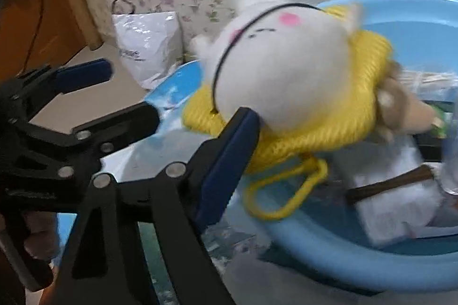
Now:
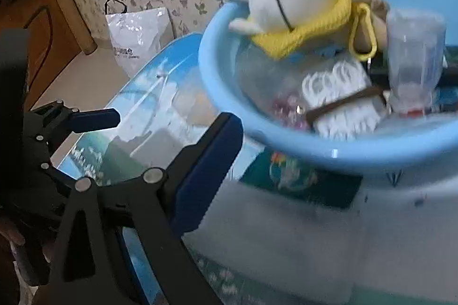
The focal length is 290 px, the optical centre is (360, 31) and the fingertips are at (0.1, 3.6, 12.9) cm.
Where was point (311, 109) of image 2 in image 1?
[351, 187]
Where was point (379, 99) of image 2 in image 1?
[431, 182]
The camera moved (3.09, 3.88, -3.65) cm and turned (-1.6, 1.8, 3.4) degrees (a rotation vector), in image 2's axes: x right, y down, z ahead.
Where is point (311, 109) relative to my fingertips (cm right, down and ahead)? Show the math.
In image 1: (351, 187)
Lens distortion: too large to triangulate
Depth by eye: about 20.8 cm
Right of the camera: about -3.6 cm
Down from the camera: about 5.8 cm
Offset = (right, down, depth) - fingertips = (-3.6, 5.8, 20.8) - (0.1, 3.6, 12.9) = (-3.7, 2.2, 7.9) cm
Would closing now pinch that exact spot? no
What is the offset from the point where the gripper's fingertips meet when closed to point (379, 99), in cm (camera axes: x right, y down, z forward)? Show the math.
In image 1: (431, 182)
Lens distortion: too large to triangulate
Depth by eye: about 19.7 cm
Right of the camera: about 1.3 cm
Down from the camera: about 4.8 cm
Offset = (right, down, depth) - fingertips = (1.3, 4.8, 19.7) - (0.1, 3.6, 12.9) = (1.2, 1.2, 6.8) cm
Would closing now pinch that exact spot? no
